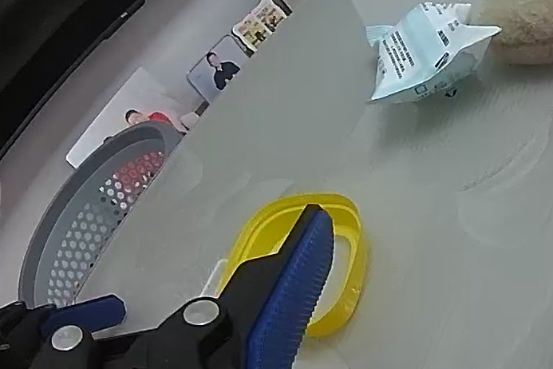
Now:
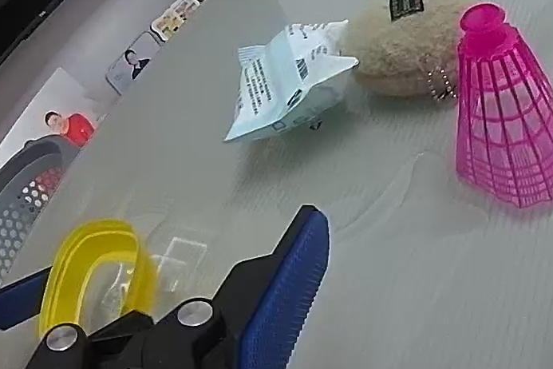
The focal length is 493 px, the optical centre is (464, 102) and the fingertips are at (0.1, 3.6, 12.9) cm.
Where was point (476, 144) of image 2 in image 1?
out of view
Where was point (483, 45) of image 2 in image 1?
out of view
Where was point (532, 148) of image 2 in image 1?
out of view
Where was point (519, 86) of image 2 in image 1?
out of view
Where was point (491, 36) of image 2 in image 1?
out of view
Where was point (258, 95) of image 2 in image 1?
[400, 62]
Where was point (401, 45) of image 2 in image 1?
[539, 16]
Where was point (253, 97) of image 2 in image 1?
[395, 63]
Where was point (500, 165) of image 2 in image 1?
out of view
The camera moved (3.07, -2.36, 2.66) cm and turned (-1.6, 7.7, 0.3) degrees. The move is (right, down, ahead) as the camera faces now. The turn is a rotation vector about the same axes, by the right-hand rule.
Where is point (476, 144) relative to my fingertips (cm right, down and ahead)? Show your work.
Match in image 1: out of view, so can't triangulate
Depth by eye: about 17.8 cm
Right of the camera = (x - centre x) * depth / focal length = (476 - 464) * 17.8 / 493 = 0.4 cm
Down from the camera = (y - centre y) * depth / focal length = (144 - 102) * 17.8 / 493 = 1.5 cm
From the fingertips = (right, down, depth) - fingertips = (0.4, 1.5, 17.8) - (0.1, 3.6, 12.9) = (0.3, -2.1, 4.9) cm
If I closed now, would that point be between the fingertips? no
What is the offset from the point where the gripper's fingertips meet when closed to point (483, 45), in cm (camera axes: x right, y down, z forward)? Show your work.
Match in image 1: out of view, so can't triangulate
Depth by eye: about 15.8 cm
Right of the camera = (x - centre x) * depth / focal length = (483 - 464) * 15.8 / 493 = 0.6 cm
Down from the camera = (y - centre y) * depth / focal length = (45 - 102) * 15.8 / 493 = -1.8 cm
From the fingertips = (right, down, depth) - fingertips = (0.6, -1.8, 15.8) - (0.1, 3.6, 12.9) = (0.5, -5.4, 2.9) cm
If I closed now, would that point be between the fingertips? no
